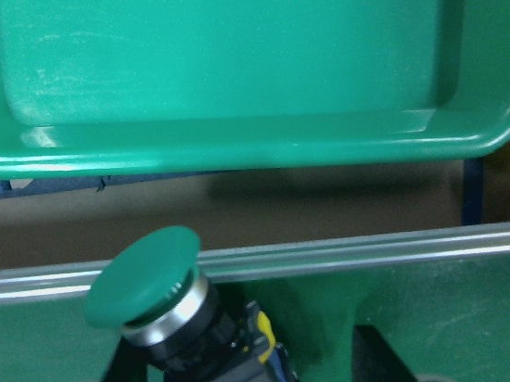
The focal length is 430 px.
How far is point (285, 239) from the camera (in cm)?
21.7
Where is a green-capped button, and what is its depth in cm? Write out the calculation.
Pixel: (142, 279)
Edge pixels: (85, 315), (198, 240)
Apparent size = sqrt((198 - 85)^2 + (315 - 240)^2) = 136 px
Real size: about 4.2 cm
Depth = focal length * real size / apparent size = 430 * 4.2 / 136 = 13.3 cm
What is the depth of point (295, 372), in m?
0.120
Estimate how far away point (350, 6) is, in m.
0.194
